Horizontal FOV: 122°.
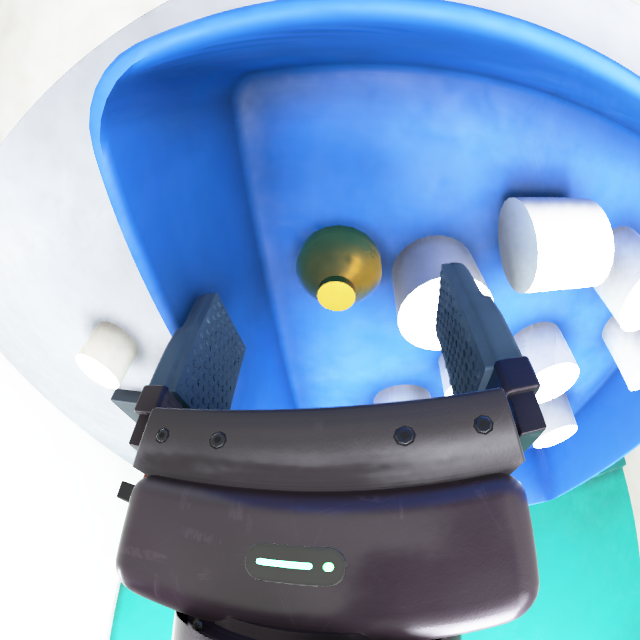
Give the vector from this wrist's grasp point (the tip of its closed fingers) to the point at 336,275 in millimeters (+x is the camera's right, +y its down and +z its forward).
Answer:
(5, -23, 51)

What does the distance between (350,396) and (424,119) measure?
0.28 m

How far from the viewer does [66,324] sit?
1.076 feet

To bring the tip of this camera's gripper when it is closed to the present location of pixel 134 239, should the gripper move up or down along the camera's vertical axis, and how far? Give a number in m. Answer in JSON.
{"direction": "up", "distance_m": 0.023}

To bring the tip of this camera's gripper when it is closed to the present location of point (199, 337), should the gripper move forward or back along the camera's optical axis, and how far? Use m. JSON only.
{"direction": "back", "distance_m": 0.023}

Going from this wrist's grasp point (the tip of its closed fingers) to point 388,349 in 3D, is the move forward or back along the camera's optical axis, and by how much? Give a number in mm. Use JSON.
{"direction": "forward", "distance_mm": 144}

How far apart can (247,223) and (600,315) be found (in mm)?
339

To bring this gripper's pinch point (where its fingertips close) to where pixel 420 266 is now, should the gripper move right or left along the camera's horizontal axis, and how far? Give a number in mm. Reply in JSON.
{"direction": "right", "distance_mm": 56}

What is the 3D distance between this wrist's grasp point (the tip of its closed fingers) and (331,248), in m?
0.07

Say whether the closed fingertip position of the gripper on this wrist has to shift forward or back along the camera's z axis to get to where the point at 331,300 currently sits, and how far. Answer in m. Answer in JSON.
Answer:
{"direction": "forward", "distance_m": 0.058}

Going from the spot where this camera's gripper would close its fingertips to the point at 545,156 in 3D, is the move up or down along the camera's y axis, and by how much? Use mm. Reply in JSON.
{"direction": "up", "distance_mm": 101}

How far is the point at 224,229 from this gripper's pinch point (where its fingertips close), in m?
0.07

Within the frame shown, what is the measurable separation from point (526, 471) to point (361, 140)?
55.8 centimetres

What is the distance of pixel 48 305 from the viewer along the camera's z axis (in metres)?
0.30

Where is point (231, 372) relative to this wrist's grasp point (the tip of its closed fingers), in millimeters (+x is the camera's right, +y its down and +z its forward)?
(-45, 28, 0)

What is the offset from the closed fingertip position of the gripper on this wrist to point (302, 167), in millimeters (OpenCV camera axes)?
(-16, -90, 37)

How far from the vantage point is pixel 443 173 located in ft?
0.52

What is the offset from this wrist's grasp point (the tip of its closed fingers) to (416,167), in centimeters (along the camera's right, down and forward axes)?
(5.4, -8.8, 2.9)

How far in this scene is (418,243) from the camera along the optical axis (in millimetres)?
190

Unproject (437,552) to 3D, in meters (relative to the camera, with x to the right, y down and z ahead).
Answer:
(0.021, 0.041, 0.039)
